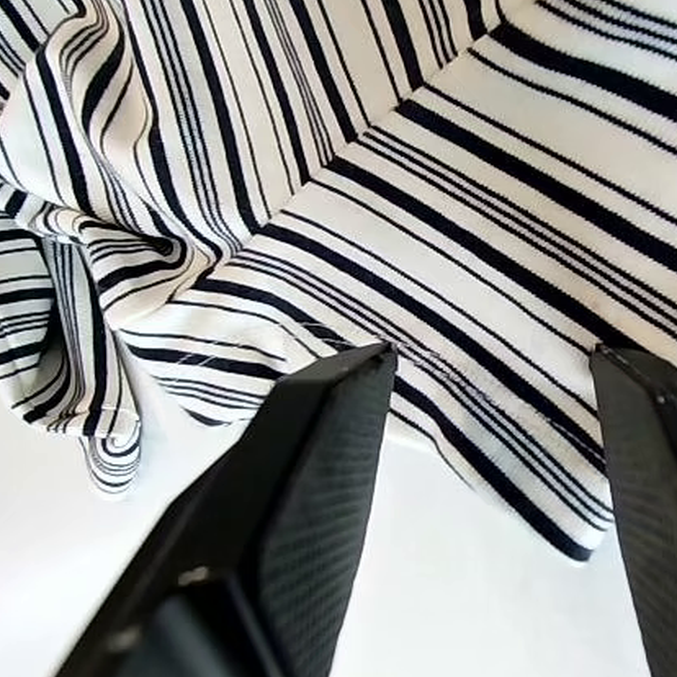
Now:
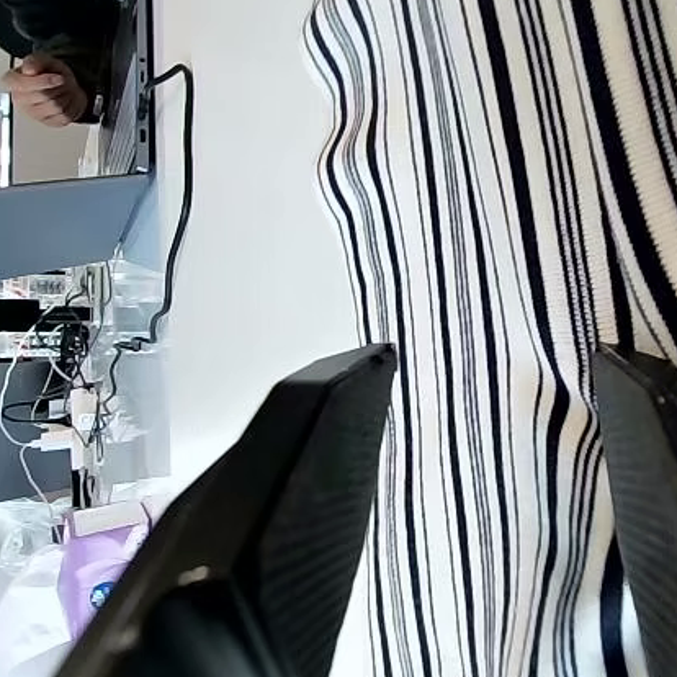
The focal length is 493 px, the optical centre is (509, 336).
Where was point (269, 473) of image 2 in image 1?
on the gripper
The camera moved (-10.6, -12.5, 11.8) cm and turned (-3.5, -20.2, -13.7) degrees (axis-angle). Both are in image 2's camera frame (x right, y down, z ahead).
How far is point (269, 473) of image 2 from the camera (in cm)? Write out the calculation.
Match in image 1: it moves with the camera, so can't triangulate
Estimated depth: about 5.9 cm
